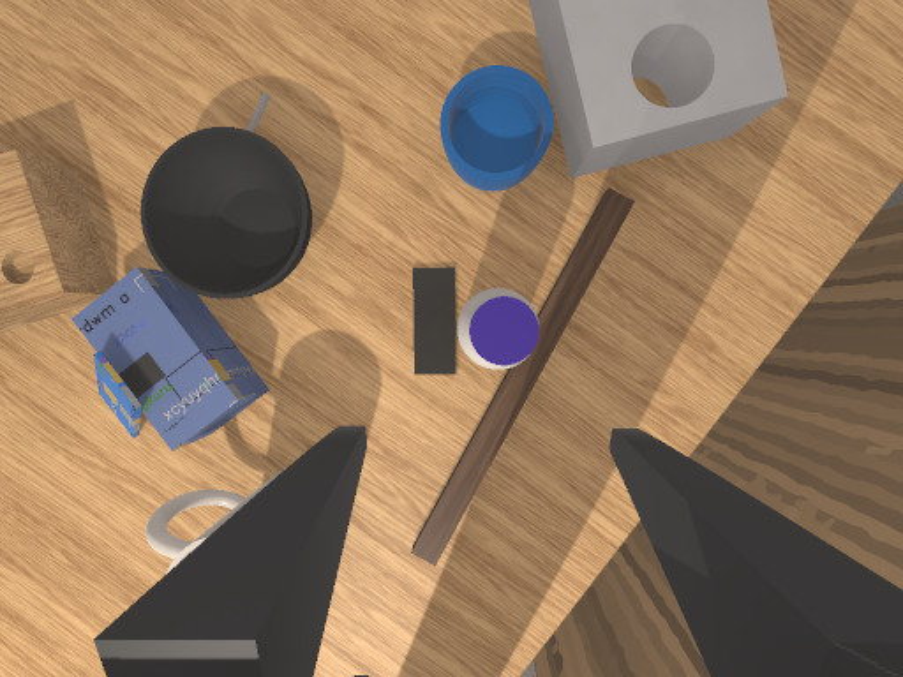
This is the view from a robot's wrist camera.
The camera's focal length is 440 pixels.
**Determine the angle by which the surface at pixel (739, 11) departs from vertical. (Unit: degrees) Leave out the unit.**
90

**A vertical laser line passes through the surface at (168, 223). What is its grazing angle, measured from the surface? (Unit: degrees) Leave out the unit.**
20

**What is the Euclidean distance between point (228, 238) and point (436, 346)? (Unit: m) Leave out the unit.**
0.168

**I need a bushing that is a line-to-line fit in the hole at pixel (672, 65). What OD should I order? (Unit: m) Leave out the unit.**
0.046

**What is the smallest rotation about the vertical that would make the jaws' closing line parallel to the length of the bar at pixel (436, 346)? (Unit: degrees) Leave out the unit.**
89

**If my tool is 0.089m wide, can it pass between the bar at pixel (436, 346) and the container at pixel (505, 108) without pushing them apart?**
No.

